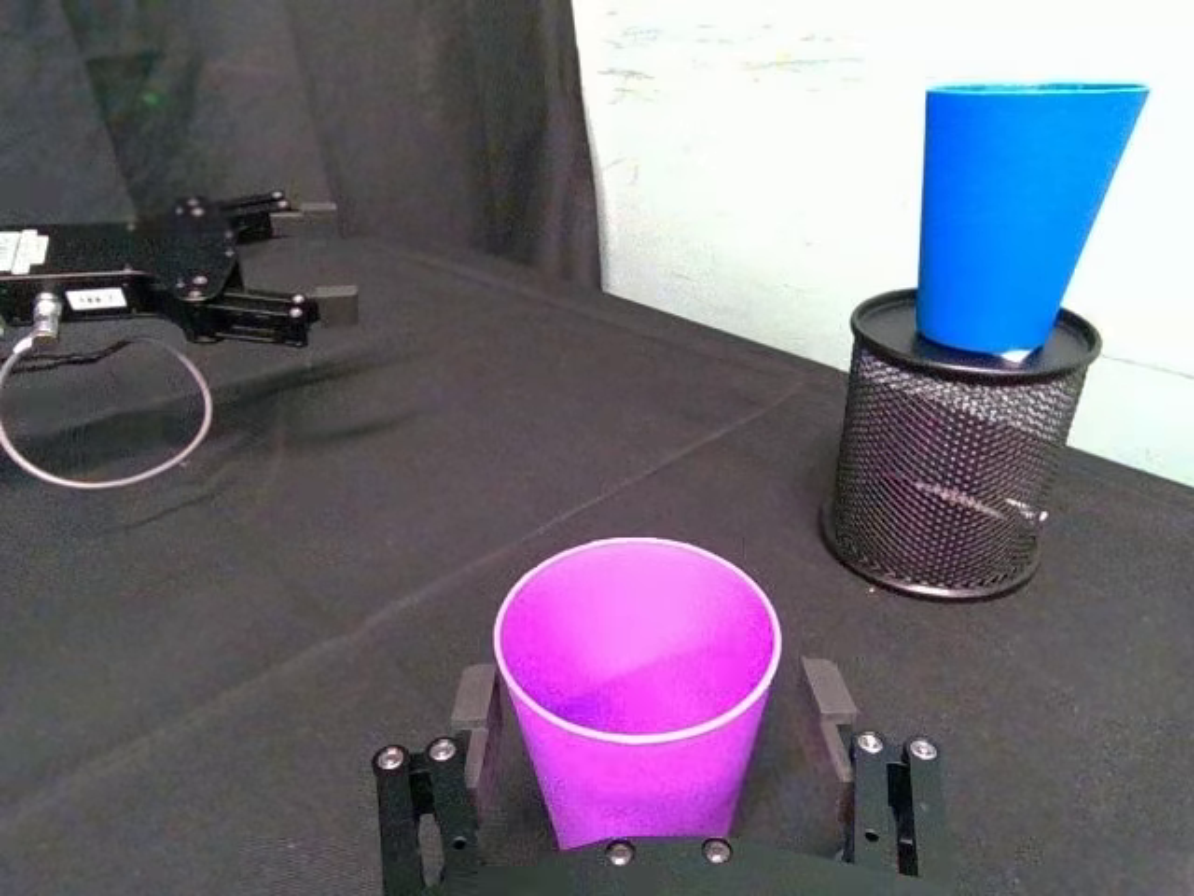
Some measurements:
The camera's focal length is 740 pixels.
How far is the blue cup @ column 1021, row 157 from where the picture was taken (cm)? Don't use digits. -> Twenty-two centimetres
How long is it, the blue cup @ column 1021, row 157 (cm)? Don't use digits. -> Eight centimetres
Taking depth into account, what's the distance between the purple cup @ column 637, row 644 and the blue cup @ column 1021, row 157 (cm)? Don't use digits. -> Eighteen centimetres
